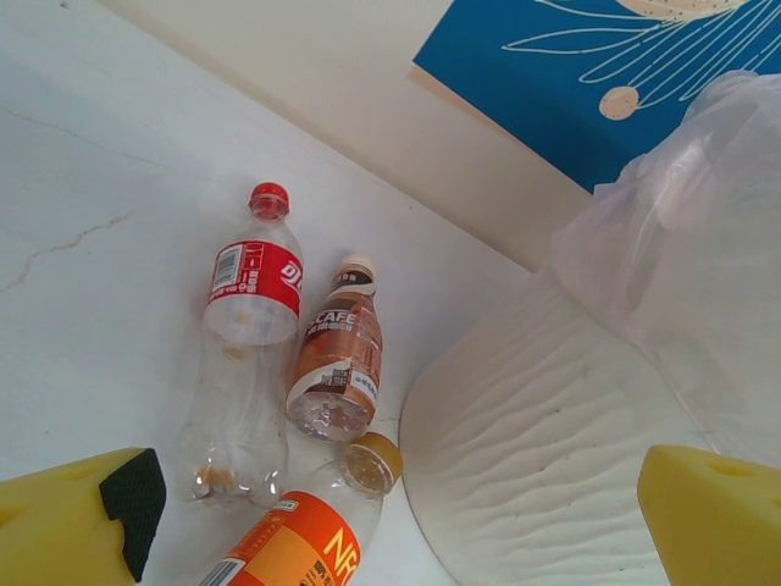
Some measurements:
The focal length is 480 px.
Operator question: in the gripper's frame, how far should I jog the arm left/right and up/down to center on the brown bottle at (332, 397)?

3.9 centimetres to the left, 11.5 centimetres down

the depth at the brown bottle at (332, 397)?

about 29.7 centimetres

